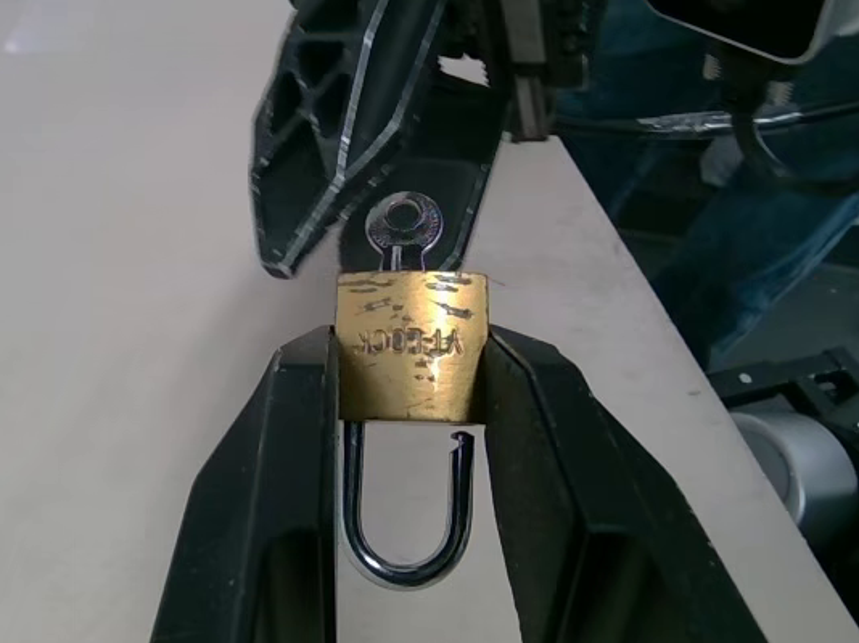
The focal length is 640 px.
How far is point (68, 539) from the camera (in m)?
0.199
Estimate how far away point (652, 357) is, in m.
0.258
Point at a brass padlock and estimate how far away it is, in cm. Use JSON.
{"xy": [409, 344], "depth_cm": 9.6}
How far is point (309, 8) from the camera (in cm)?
10.1
